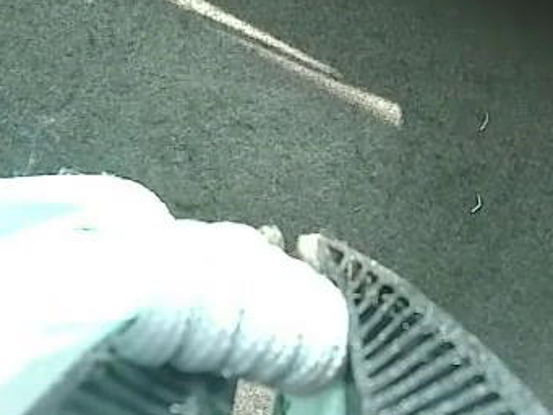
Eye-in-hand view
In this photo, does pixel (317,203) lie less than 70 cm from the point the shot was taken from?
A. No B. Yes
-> B
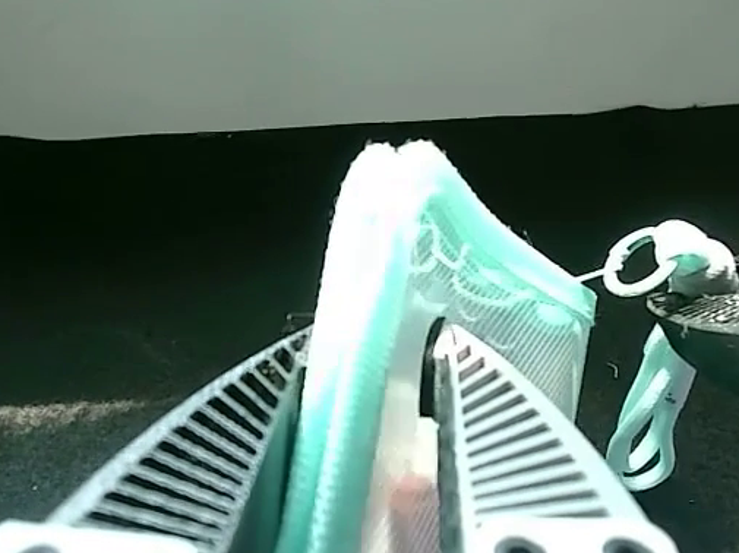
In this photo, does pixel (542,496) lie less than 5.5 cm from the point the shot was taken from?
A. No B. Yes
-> A
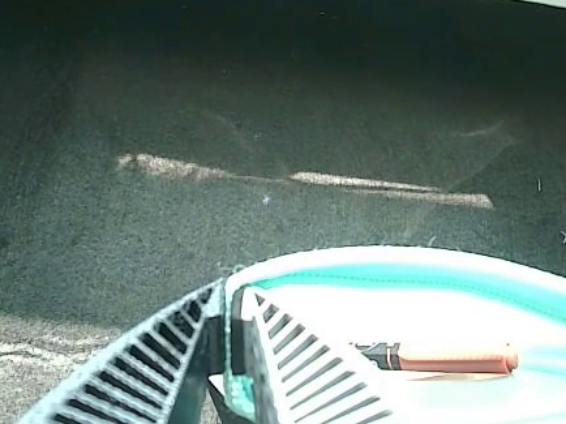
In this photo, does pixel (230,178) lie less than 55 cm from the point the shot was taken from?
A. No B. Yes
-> B
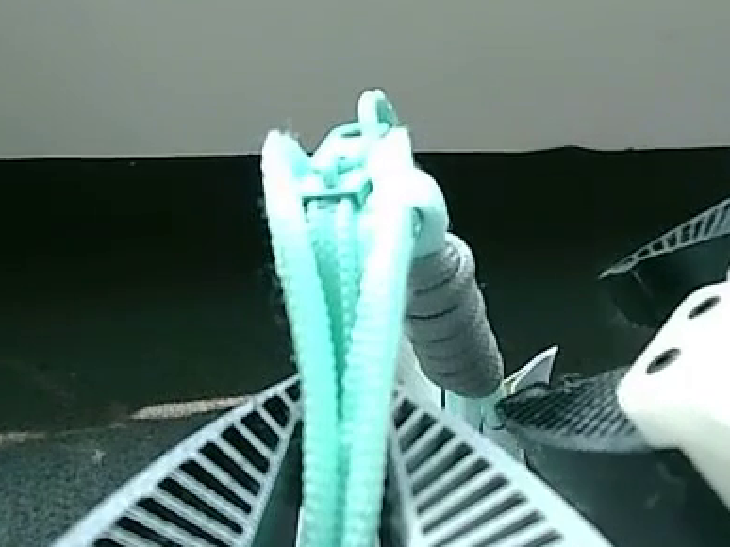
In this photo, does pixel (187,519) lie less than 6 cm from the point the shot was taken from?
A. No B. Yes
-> A
